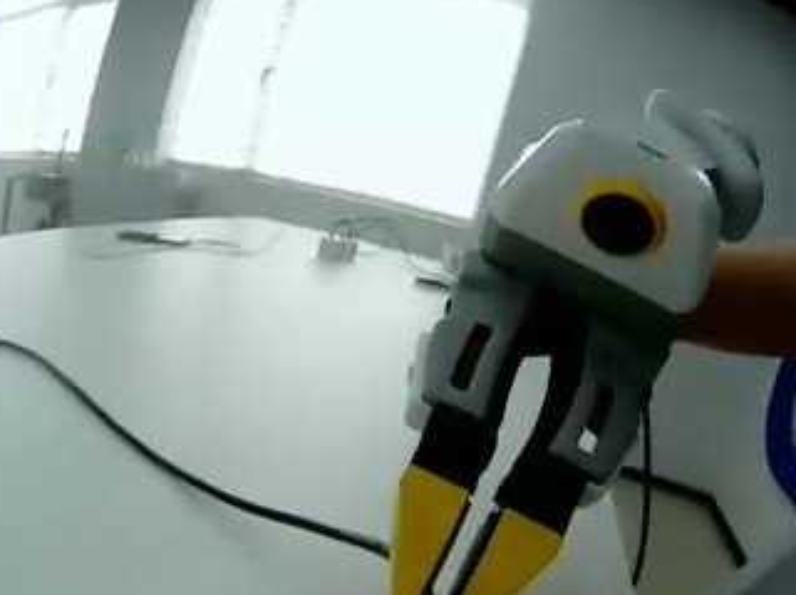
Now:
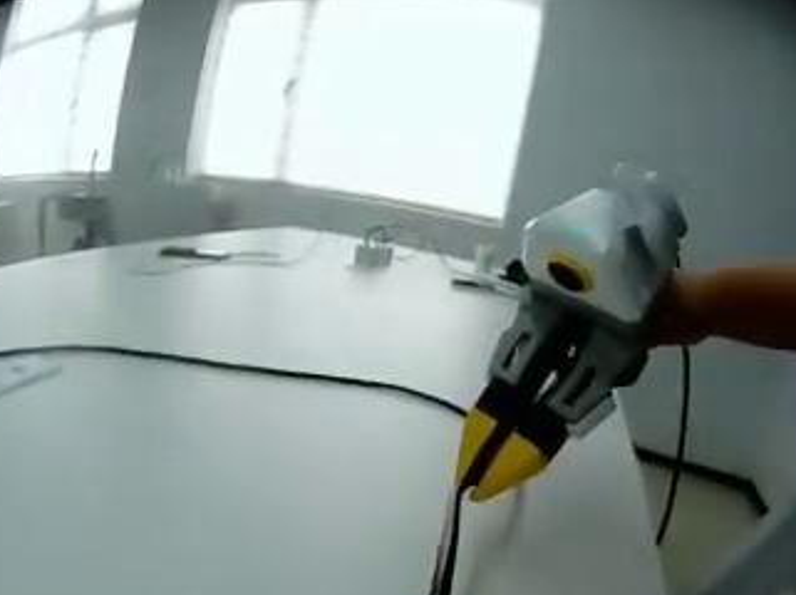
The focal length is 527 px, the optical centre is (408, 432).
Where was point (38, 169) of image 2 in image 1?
[8, 147]
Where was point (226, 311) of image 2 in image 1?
[183, 298]
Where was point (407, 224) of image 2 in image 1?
[375, 220]
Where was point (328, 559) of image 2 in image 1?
[277, 580]
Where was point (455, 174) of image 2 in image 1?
[427, 172]
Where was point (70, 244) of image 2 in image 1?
[33, 224]
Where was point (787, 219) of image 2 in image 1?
[761, 235]
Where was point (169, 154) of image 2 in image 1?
[140, 138]
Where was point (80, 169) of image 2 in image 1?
[50, 149]
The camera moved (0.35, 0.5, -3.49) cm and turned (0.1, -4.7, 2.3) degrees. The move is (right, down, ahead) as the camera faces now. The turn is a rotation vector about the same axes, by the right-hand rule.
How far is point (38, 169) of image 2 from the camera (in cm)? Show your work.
In image 1: (8, 147)
Lens distortion: too large to triangulate
Depth by eye ≈ 274.0 cm
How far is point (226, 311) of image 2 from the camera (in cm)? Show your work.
In image 1: (183, 298)
Lens distortion: too large to triangulate
Depth by eye ≈ 71.3 cm
